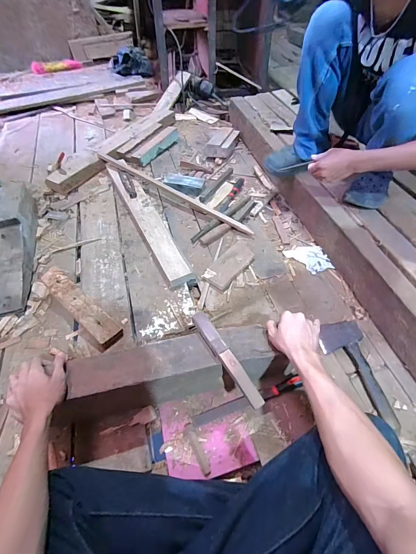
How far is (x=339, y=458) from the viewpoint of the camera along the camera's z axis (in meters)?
0.38

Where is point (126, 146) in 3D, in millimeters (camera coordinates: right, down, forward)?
(-399, -644, 1411)

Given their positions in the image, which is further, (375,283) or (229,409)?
(375,283)

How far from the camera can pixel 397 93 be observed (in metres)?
0.63

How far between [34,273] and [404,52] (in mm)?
1172

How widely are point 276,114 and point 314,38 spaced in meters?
0.76

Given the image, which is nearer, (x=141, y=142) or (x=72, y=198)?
(x=72, y=198)

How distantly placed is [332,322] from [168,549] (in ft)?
2.05

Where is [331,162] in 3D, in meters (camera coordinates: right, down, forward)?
(0.319, -0.296, 0.739)

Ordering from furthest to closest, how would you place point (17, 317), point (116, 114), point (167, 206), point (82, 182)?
point (116, 114), point (82, 182), point (167, 206), point (17, 317)

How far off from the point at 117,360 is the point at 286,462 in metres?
0.37

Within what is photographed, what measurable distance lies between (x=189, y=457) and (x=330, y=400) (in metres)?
0.35

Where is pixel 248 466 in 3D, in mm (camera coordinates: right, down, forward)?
(87, 407, 614)

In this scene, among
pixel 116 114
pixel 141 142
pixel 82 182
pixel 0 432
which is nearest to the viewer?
pixel 0 432

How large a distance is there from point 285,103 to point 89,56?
5.266 ft

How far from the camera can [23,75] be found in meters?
1.95

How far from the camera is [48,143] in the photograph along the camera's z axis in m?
1.57

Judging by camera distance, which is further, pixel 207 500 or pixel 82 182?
pixel 82 182

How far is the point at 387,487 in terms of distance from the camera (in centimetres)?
33.6

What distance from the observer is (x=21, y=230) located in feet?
3.17

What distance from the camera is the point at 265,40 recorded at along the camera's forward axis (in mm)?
1683

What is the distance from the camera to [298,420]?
0.64 metres

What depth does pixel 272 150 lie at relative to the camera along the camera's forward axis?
1271mm
